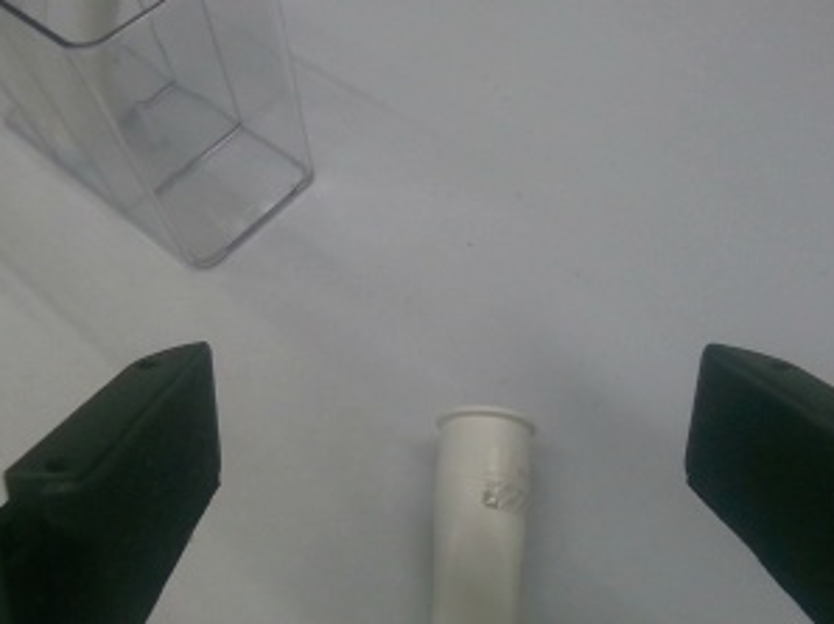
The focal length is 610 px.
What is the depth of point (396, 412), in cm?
18.3
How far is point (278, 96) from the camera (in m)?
0.190
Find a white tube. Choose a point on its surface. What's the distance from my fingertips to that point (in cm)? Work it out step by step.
Where the fingertips would meet: pixel (436, 371), depth: about 11.2 cm
White tube: pixel (482, 547), depth: about 14.2 cm
Forward = object depth - fingertip depth = 14.2 - 11.2 = 3.0 cm
Right of the fingertips: about 1.3 cm
Down from the fingertips: about 4.3 cm
Distance = sqrt(forward^2 + right^2 + down^2) = sqrt(3.0^2 + 1.3^2 + 4.3^2) = 5.4 cm
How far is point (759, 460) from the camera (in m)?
0.081
